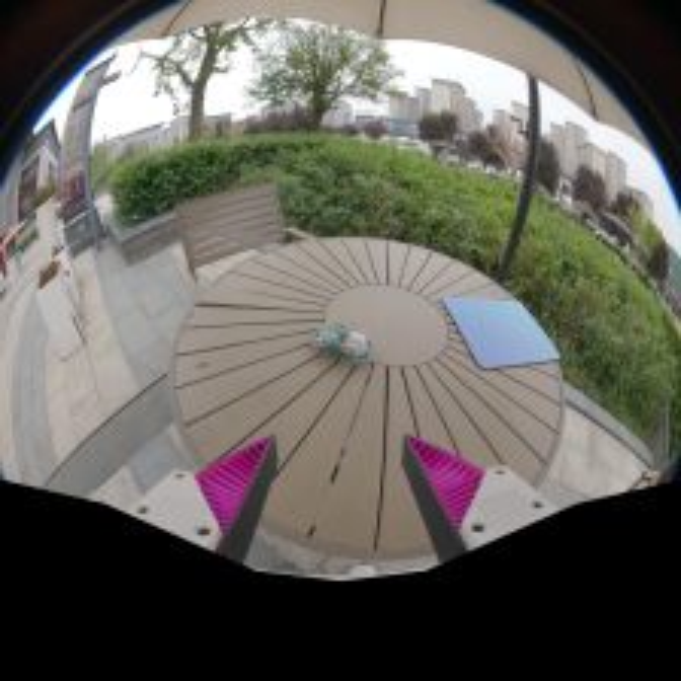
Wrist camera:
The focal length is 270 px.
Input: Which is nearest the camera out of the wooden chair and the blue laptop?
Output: The blue laptop is in front.
